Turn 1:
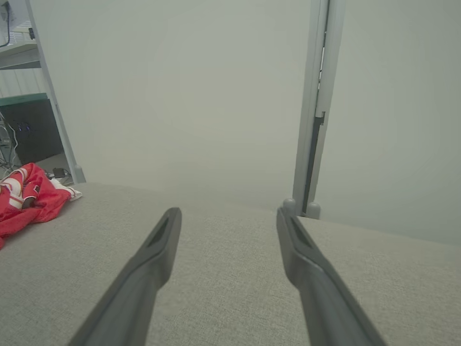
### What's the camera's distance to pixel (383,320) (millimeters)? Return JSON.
{"answer_mm": 221}

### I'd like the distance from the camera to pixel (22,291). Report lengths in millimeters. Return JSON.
{"answer_mm": 258}

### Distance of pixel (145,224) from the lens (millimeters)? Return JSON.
{"answer_mm": 386}

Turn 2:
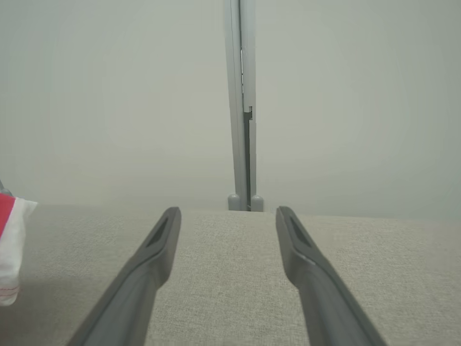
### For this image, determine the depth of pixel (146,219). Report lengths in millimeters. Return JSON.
{"answer_mm": 411}

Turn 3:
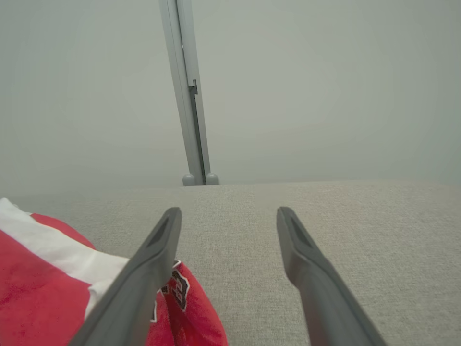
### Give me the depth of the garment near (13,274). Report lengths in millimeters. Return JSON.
{"answer_mm": 134}

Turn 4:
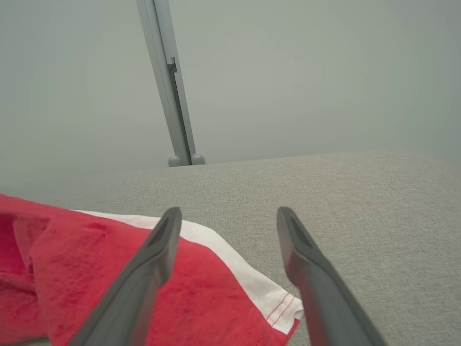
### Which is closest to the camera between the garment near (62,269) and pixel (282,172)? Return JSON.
{"answer": "garment near (62,269)"}

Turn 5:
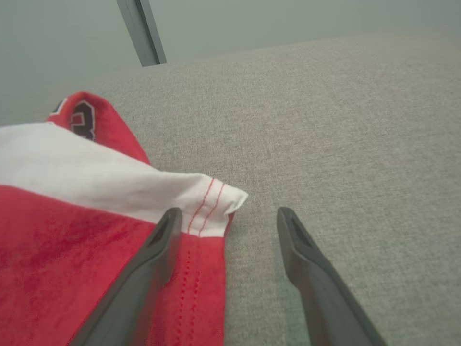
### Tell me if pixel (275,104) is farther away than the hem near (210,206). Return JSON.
{"answer": true}

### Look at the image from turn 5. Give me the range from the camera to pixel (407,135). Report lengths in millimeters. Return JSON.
{"answer_mm": 156}

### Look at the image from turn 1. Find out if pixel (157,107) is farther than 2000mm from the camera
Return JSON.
{"answer": false}

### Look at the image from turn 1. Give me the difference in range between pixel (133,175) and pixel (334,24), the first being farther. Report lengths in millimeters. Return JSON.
{"answer_mm": 412}

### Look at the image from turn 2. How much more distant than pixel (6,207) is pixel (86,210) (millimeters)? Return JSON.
{"answer_mm": 288}

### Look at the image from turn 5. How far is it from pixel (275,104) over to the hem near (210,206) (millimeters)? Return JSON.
{"answer_mm": 123}

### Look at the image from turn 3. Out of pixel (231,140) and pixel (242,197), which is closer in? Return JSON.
{"answer": "pixel (242,197)"}

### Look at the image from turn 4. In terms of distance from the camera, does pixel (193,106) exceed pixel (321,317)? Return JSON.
{"answer": true}

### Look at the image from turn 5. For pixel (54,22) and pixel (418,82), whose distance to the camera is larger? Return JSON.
{"answer": "pixel (54,22)"}

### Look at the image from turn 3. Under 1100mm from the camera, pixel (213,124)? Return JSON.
{"answer": true}

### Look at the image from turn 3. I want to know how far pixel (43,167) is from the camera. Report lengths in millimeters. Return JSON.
{"answer_mm": 742}

